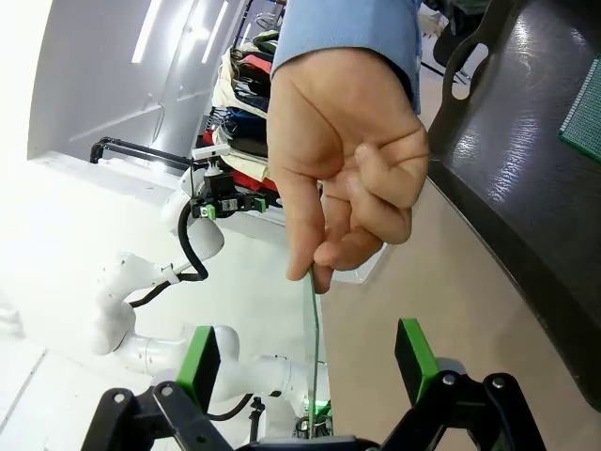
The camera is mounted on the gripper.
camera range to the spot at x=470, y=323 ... 31.8 cm
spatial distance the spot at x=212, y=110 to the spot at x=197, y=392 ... 191.4 cm
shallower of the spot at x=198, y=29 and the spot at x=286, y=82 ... The spot at x=286, y=82
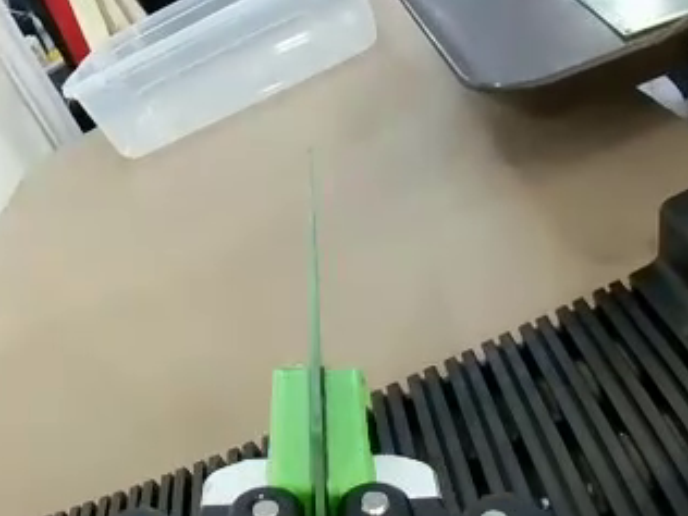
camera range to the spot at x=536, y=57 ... 42.2 cm
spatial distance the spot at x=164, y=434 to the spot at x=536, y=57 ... 28.4 cm
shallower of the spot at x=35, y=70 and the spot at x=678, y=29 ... The spot at x=678, y=29
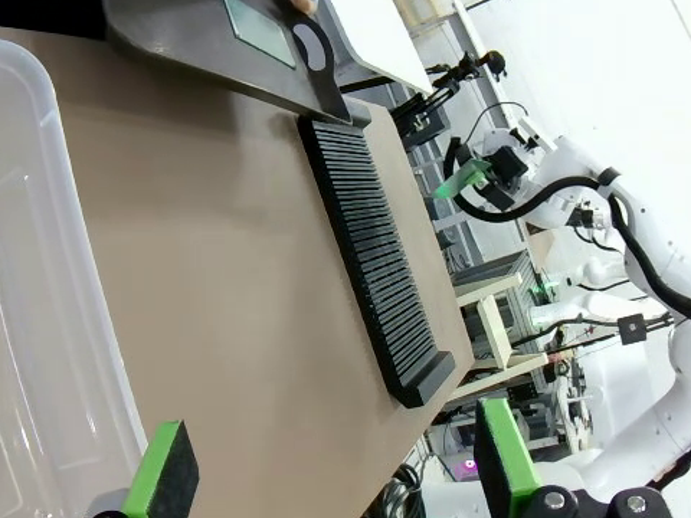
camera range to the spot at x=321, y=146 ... 75.4 cm
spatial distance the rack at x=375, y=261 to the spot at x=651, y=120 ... 339.2 cm
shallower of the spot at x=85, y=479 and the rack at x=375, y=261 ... The spot at x=85, y=479
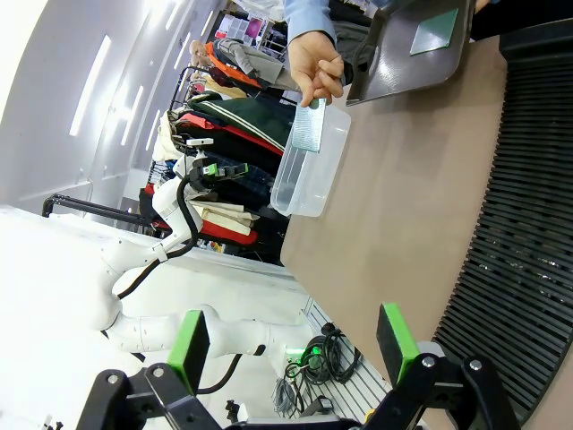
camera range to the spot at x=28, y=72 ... 151.0 cm
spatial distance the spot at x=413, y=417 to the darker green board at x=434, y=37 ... 58.3 cm
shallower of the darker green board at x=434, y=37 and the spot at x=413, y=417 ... The spot at x=413, y=417
